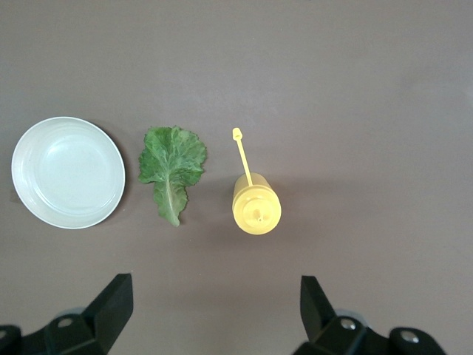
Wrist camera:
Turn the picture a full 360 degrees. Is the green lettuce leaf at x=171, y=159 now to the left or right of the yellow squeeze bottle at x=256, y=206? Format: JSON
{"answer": "left"}

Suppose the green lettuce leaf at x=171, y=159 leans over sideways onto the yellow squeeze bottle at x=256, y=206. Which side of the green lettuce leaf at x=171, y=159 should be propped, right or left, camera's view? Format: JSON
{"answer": "right"}

